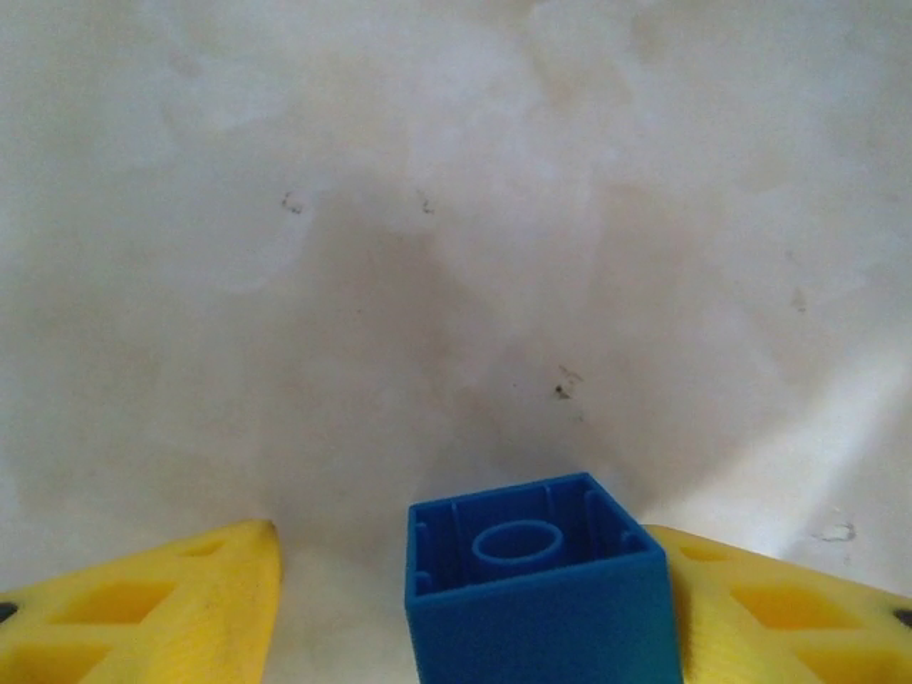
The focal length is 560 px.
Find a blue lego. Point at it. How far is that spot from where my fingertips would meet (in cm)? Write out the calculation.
Where the fingertips would meet: pixel (451, 551), depth ≈ 9.4 cm
Blue lego: pixel (536, 584), depth ≈ 6.4 cm
Ahead = object depth - fingertip depth = 6.4 - 9.4 = -3.0 cm
Right of the fingertips ≈ 1.0 cm
Down from the fingertips ≈ -0.7 cm
Total distance = √(ahead² + right² + down²) = √((-3.0)² + 1.0² + (-0.7)²) = 3.2 cm
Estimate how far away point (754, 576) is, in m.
0.072
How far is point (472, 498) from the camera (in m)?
0.087
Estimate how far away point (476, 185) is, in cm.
9.2
